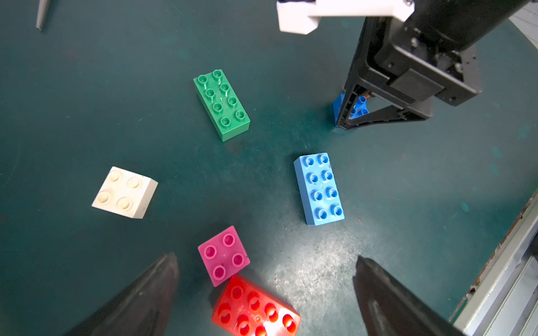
Prompt: If paint floods the photo upward from the bottom, does the long green brick at 219,99 stay clear of it longer than the pink brick at 223,253?
a: yes
b: no
Response: a

Prompt: When a scanner sweeps this picture from top to bottom, does it reach the long green brick at 219,99 later than the pink brick at 223,253?
a: no
b: yes
Response: a

